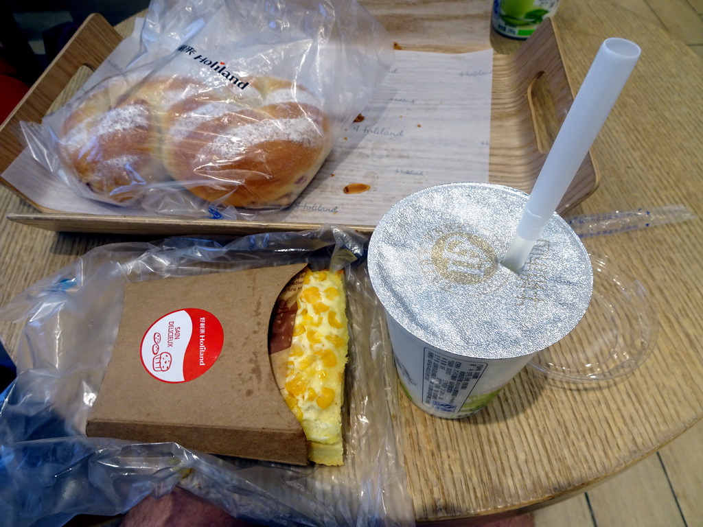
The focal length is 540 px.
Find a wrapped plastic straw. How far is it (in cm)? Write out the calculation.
Position in the image: (627, 219)
Edges: (572, 226), (691, 212)
Apparent size = √((691 − 572)² + (226 − 212)²) = 120 px
Physical size ≈ 8.5 cm
Distance = focal length × physical size / apparent size = 540 × 8.5 / 120 = 38.2 cm
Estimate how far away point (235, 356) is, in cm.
29.2
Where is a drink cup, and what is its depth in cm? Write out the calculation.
Position in the image: (471, 292)
Edges: (446, 416), (493, 184)
Apparent size = √((493 − 446)² + (416 − 184)²) = 237 px
Physical size ≈ 10.9 cm
Distance = focal length × physical size / apparent size = 540 × 10.9 / 237 = 24.8 cm
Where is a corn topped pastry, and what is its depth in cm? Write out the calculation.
Position in the image: (318, 362)
Edges: (318, 271), (318, 462)
Apparent size = 462 − 271 = 191 px
Physical size ≈ 10.5 cm
Distance = focal length × physical size / apparent size = 540 × 10.5 / 191 = 29.7 cm
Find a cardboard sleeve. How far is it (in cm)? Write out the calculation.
Position in the image: (202, 388)
Edges: (123, 303), (307, 462)
Apparent size = √((307 − 123)² + (462 − 303)²) = 243 px
Physical size ≈ 13.0 cm
Distance = focal length × physical size / apparent size = 540 × 13.0 / 243 = 28.9 cm
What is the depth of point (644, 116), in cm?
44.5
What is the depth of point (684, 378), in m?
0.31
